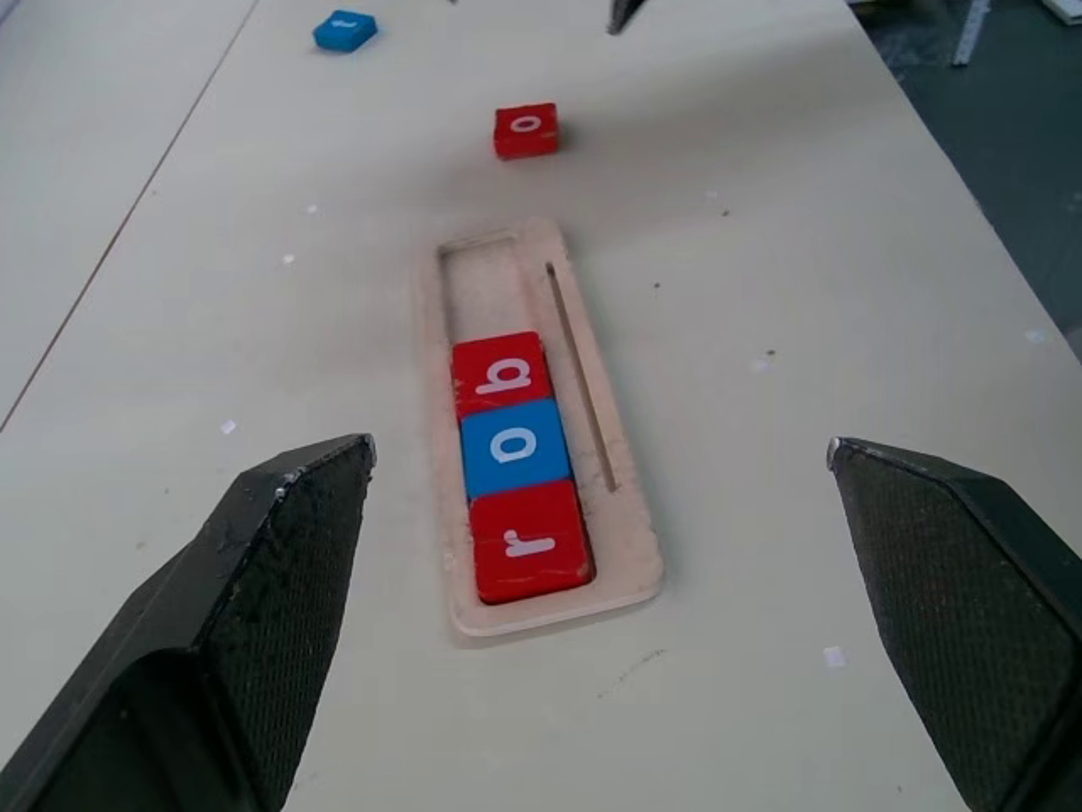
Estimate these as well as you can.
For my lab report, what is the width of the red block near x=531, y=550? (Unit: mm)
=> 30 millimetres.
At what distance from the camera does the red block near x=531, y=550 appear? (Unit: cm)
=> 17.5 centimetres.
